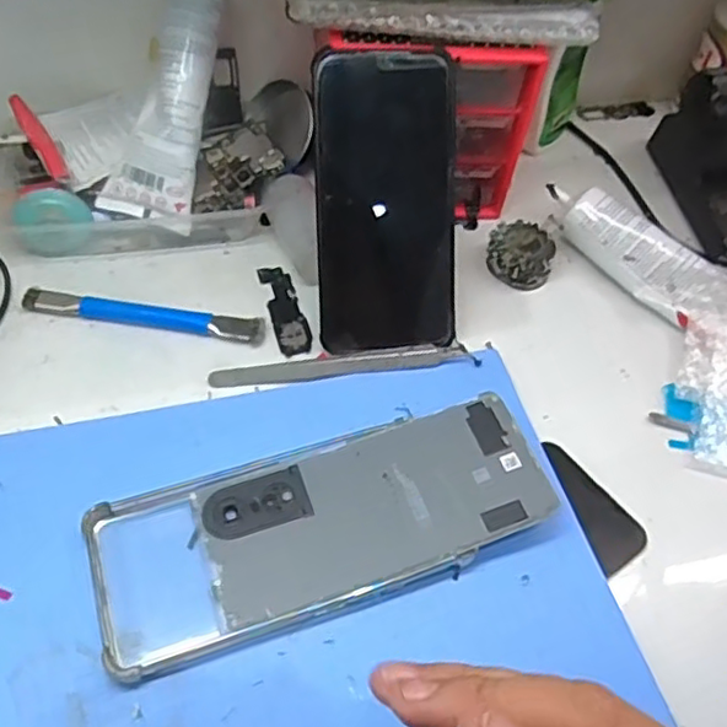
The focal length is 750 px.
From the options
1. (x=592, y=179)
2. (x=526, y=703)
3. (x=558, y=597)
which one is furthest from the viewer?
(x=592, y=179)

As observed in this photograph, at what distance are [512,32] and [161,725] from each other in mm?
383

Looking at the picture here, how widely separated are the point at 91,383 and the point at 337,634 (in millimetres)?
193

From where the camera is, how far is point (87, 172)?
1.527ft

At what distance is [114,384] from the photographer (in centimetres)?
41.2

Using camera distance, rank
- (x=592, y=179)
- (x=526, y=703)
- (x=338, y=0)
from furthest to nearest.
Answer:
(x=592, y=179)
(x=338, y=0)
(x=526, y=703)

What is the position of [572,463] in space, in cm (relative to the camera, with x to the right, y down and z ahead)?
(11.2, 5.3, 40.0)

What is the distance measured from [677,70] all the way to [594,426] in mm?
334

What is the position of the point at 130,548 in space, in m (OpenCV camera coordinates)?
(-0.107, 0.085, 0.345)

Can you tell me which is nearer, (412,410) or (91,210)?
(412,410)

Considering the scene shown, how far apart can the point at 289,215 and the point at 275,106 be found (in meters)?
0.104

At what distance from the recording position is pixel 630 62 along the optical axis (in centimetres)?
59.1

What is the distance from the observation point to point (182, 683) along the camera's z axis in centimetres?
31.3

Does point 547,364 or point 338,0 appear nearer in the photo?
point 338,0

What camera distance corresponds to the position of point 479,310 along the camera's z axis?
0.469 m

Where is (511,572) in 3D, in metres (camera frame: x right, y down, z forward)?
(0.069, 0.098, 0.351)

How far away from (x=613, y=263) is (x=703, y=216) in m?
0.093

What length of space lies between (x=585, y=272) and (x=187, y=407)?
0.864 feet

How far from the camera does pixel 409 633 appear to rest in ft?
1.088

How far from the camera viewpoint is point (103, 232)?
0.467 m

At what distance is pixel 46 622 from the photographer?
0.326 meters

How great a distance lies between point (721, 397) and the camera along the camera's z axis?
412 mm

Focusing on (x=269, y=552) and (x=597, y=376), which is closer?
(x=269, y=552)
